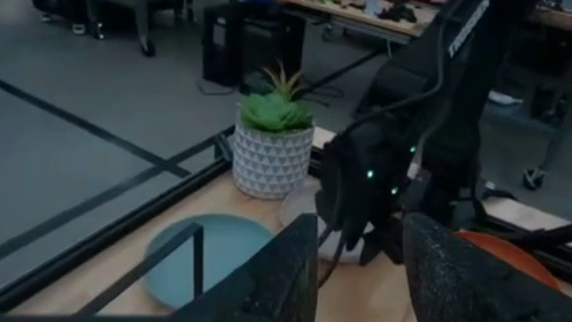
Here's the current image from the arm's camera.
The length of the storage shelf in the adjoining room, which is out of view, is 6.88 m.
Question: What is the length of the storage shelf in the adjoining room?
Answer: The storage shelf in the adjoining room is 6.88 m long.

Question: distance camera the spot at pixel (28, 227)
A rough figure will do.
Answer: About 2.0 m.

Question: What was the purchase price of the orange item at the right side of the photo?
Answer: The price cannot be determined from the photo.

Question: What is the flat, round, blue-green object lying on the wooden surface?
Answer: A plate

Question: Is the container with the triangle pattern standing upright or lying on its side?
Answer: It is standing upright.

